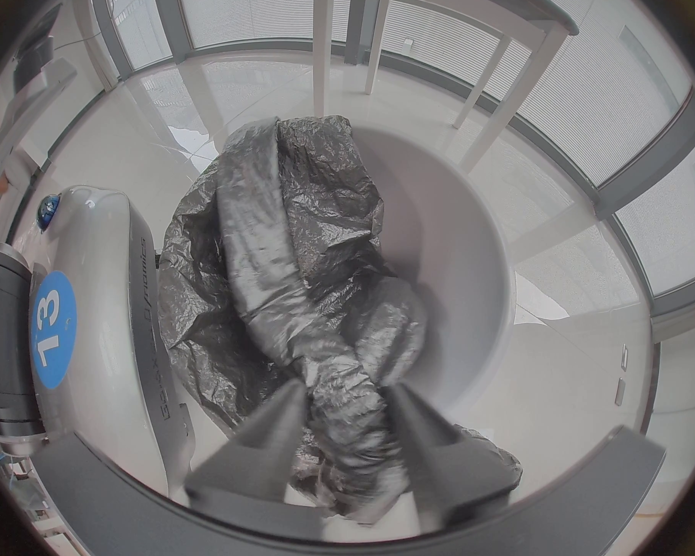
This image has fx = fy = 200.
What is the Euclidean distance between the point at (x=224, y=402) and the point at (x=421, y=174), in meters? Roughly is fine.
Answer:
approximately 0.20 m
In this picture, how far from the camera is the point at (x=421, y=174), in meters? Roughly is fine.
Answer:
approximately 0.15 m
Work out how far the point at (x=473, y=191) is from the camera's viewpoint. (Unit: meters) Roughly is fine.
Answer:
approximately 0.12 m
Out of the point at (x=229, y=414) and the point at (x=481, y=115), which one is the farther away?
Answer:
the point at (x=481, y=115)
